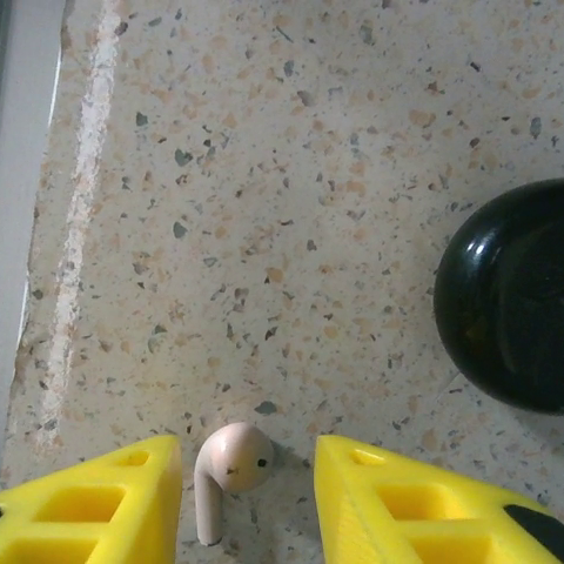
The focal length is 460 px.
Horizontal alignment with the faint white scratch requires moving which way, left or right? left
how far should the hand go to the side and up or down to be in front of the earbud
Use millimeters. 3 mm left; 9 mm down
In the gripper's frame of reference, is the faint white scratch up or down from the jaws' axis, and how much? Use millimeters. 64 mm up
